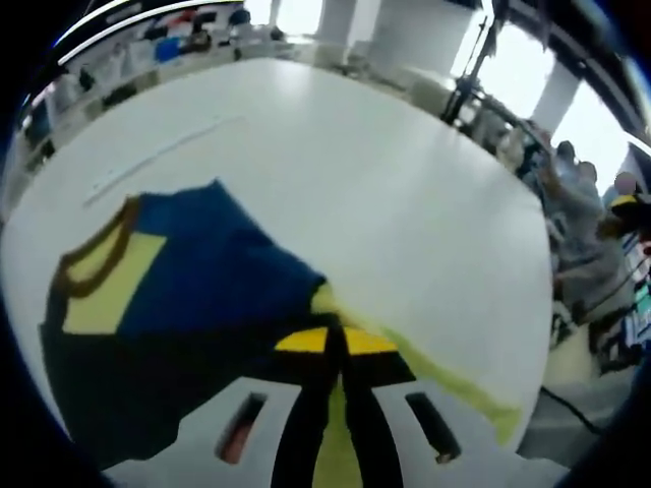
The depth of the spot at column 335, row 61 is 266 cm.
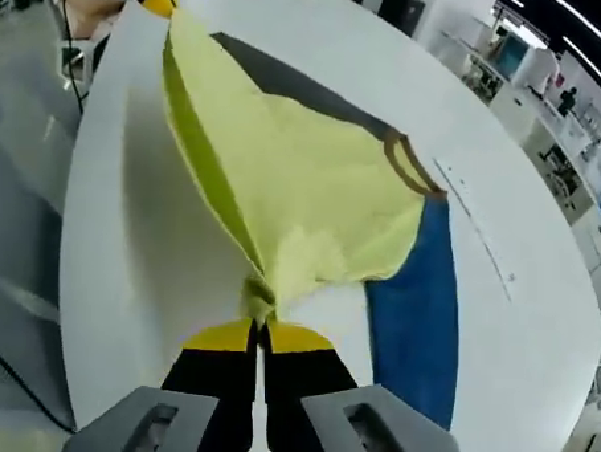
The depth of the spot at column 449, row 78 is 82 cm.
